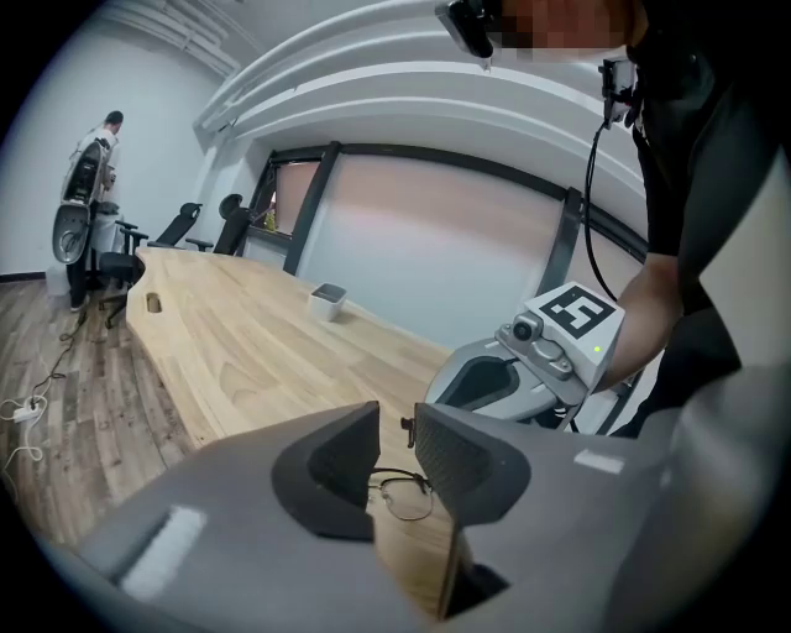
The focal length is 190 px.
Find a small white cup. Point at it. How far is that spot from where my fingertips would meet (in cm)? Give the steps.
Where the fingertips would meet: at (407, 399), depth ≈ 11.0 cm
Small white cup: at (328, 302), depth ≈ 52.6 cm
Forward = object depth - fingertip depth = 52.6 - 11.0 = 41.6 cm
Right of the fingertips ≈ -20.1 cm
Down from the fingertips ≈ -8.8 cm
Total distance = √(forward² + right² + down²) = √(41.6² + (-20.1)² + (-8.8)²) = 47.0 cm
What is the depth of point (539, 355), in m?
0.132
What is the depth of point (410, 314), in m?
1.182
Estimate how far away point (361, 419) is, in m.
0.088
